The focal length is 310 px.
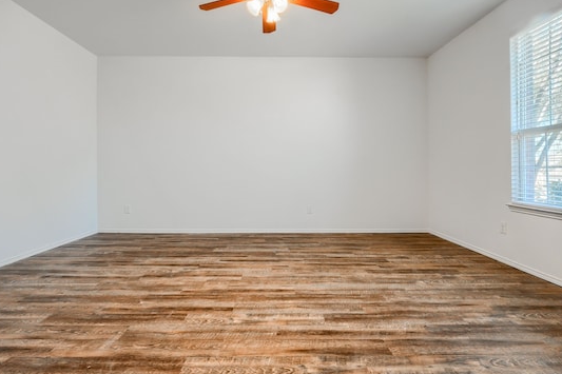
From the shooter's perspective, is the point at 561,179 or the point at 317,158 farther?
the point at 317,158

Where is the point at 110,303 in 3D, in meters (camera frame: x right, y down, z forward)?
(-1.21, 0.83, 2.16)

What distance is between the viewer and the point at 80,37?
12.7 feet

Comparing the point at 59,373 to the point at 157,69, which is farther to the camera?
the point at 157,69

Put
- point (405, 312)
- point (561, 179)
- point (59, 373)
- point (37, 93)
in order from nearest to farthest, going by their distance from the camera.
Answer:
point (59, 373) → point (405, 312) → point (561, 179) → point (37, 93)

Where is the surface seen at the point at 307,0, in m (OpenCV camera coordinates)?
(0.21, -1.51, 2.49)

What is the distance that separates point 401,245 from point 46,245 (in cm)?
430

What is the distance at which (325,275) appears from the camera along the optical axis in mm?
2795

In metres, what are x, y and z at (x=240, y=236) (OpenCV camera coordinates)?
(-0.58, 0.72, 4.45)

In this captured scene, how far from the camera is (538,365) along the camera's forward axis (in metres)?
1.53

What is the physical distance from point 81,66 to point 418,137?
500 cm

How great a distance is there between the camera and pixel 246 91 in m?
4.65

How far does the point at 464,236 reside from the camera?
3889 millimetres

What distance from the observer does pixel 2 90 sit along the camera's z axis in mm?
2964

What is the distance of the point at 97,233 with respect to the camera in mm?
4562

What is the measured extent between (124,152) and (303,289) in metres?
3.61

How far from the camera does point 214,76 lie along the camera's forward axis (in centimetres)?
463

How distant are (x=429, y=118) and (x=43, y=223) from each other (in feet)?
17.6

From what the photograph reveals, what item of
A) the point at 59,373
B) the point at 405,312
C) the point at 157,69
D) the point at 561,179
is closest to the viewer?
the point at 59,373

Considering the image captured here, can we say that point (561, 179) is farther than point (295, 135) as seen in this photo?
No

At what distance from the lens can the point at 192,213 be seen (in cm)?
469

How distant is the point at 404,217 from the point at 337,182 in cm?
115

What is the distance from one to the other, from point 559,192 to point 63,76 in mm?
5466
